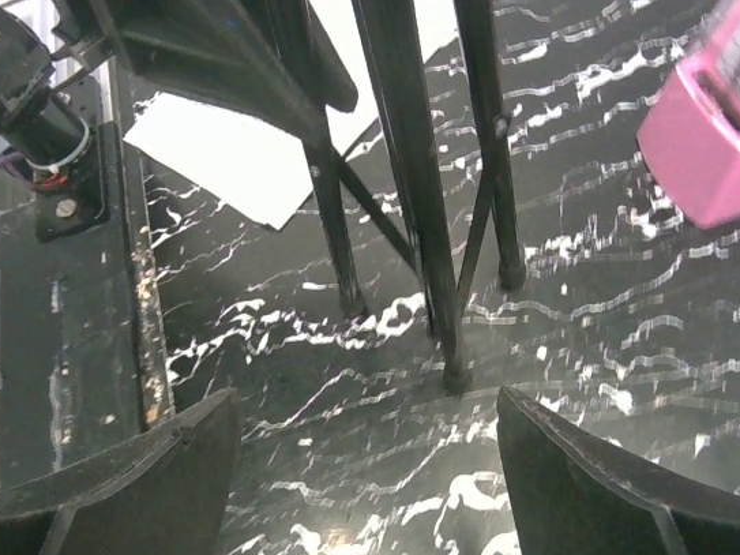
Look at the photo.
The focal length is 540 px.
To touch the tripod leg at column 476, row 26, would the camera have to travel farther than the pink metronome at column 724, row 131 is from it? no
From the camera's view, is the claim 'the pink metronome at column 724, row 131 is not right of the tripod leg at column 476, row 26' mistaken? yes
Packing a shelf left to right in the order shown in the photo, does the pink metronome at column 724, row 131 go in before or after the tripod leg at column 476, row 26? after
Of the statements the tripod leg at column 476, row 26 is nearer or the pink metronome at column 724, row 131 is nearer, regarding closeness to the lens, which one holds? the tripod leg is nearer
